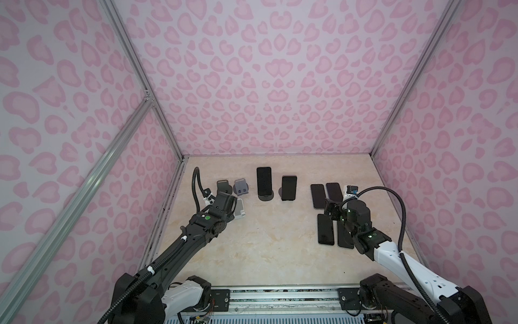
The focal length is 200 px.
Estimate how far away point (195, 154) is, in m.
1.258
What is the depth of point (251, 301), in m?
0.756
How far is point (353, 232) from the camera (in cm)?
66.5
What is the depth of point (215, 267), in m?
0.826
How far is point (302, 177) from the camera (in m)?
1.126
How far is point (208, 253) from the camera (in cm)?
86.9
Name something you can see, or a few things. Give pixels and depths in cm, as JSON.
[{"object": "grey round phone stand", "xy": [240, 187], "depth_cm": 102.8}]
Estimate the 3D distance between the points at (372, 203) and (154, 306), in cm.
98.9
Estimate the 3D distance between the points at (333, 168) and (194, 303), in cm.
93.5
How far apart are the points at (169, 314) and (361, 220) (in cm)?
58.4
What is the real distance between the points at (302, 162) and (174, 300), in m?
0.904
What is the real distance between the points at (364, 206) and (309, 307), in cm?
42.9
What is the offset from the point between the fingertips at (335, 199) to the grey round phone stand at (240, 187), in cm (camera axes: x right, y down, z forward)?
-42.1, -4.0, 17.5
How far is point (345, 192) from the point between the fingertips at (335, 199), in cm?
11.2
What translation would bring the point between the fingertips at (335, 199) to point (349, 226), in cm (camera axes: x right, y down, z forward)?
-1.1, 6.6, -17.6
